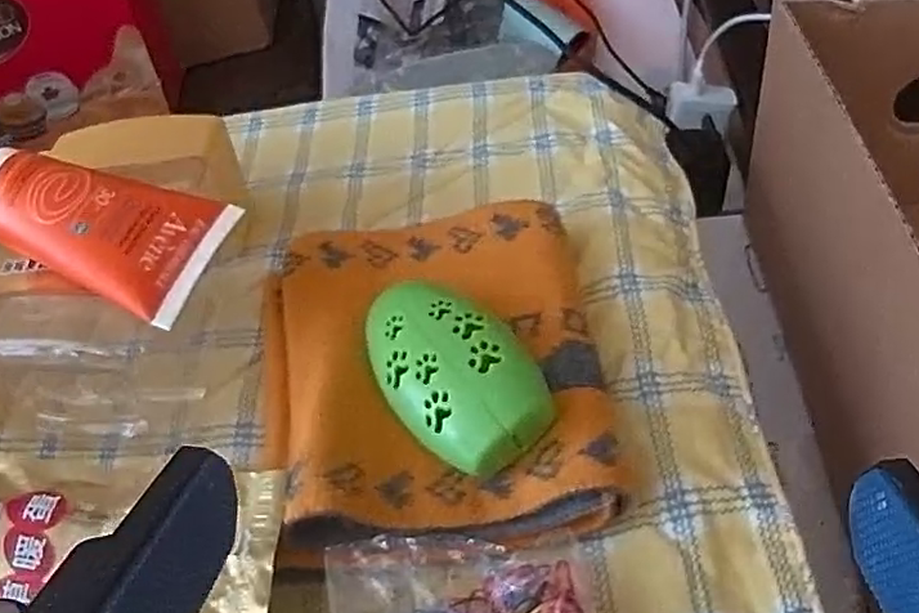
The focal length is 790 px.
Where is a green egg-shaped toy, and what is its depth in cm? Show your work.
Pixel: (458, 380)
Endpoints: (397, 415), (509, 329)
Size in the image = √((509 − 397)² + (415 − 329)²) = 141 px
Physical size ≈ 4.4 cm
Depth = focal length × physical size ÷ size in the image = 790 × 4.4 ÷ 141 = 24.7 cm
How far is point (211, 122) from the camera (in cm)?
30.0
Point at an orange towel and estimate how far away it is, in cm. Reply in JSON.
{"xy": [358, 468], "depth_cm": 22.6}
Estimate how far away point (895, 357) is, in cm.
24.6
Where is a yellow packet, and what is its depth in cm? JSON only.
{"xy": [22, 508], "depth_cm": 20.3}
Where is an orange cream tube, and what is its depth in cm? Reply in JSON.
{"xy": [137, 246], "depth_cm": 22.8}
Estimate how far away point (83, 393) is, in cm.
27.6
